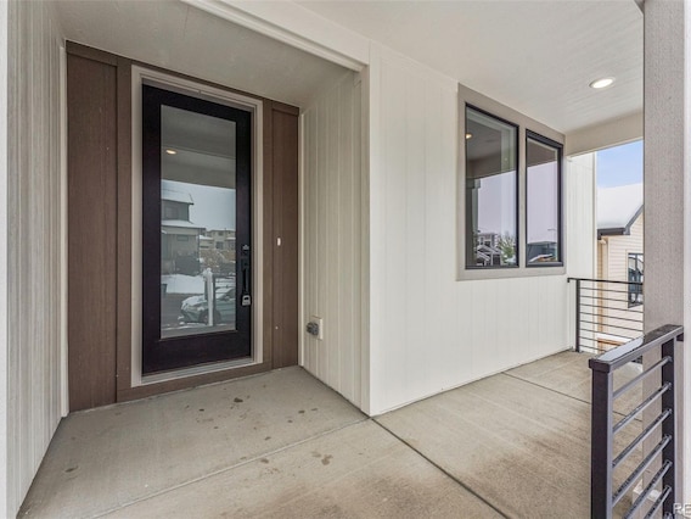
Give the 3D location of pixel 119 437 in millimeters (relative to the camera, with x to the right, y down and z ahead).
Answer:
(-1289, 1023, 1958)

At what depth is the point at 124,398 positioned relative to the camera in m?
2.40

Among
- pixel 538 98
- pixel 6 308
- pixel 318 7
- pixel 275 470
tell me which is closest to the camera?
pixel 6 308

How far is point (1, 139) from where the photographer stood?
4.19ft

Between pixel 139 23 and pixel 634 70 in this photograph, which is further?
pixel 634 70

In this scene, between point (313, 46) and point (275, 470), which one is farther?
point (313, 46)

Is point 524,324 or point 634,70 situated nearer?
point 634,70

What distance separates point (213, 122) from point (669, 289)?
122 inches

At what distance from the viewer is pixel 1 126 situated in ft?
4.19

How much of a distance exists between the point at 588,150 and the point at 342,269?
3.25 metres

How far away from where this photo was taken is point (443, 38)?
214 centimetres

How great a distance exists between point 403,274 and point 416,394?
907 mm

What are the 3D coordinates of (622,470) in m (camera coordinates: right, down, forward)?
(1.43, 1.09, 1.62)

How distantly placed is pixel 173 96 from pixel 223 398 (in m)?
2.30

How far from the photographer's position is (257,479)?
1598 millimetres

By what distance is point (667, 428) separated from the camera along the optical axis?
1.24m

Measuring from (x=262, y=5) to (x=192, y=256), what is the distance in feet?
5.88

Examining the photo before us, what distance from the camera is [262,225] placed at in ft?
9.59

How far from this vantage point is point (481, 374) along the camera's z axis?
9.35 ft

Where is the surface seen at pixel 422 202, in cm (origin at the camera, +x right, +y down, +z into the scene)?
(59, -43, 248)

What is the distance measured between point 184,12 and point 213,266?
1.70 m

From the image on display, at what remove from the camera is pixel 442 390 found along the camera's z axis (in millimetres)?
2587

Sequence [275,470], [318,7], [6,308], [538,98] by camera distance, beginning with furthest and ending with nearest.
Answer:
[538,98], [318,7], [275,470], [6,308]
